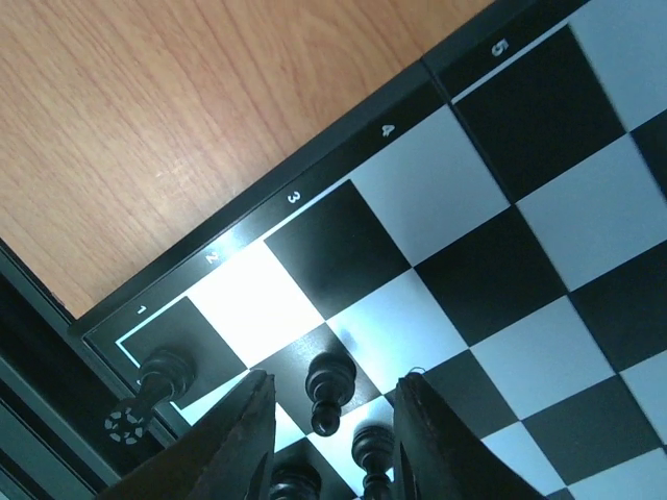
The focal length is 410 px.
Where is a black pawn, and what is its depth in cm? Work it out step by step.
Pixel: (331, 372)
Edge pixels: (307, 393), (351, 396)
Apparent size = sqrt((351 - 307)^2 + (396 - 393)^2) = 44 px
Actual size: about 1.4 cm
Depth = focal length * actual size / apparent size = 410 * 1.4 / 44 = 13.0 cm
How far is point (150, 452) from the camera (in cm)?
19.2
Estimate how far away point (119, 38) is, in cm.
12.3
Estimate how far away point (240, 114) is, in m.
0.127
